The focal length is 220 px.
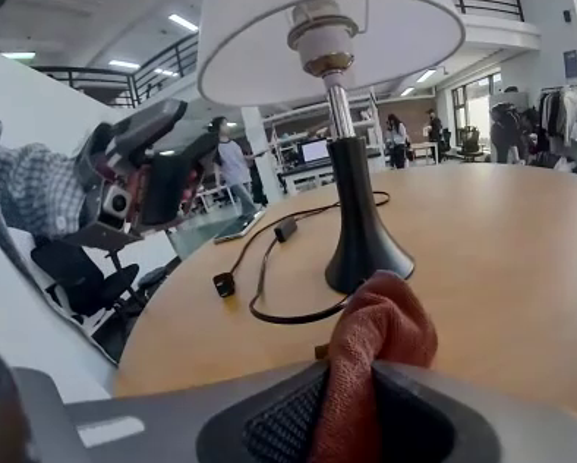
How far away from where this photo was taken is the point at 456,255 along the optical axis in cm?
17.7

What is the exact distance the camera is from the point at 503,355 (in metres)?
0.075

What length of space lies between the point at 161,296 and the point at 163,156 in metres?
0.197

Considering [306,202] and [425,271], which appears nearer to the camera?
[425,271]

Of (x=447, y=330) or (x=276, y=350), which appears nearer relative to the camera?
(x=447, y=330)

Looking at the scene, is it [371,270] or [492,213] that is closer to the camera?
[371,270]

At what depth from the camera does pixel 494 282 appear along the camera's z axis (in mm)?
126

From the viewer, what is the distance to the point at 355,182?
7.02 inches

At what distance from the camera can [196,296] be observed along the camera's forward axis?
282 millimetres

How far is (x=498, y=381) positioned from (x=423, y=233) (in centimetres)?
20.2

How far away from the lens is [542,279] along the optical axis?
101mm

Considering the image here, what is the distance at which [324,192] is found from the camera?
655mm

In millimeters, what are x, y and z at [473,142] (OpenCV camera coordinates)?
(4115, -2248, 3826)

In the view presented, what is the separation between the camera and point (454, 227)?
0.747 ft

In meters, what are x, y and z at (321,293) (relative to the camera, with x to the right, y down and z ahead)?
(0.029, 0.059, 0.203)

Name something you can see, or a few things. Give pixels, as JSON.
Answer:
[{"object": "cloth", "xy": [381, 314]}]

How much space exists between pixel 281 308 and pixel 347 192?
0.121 meters

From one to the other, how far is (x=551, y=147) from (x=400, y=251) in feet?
13.528
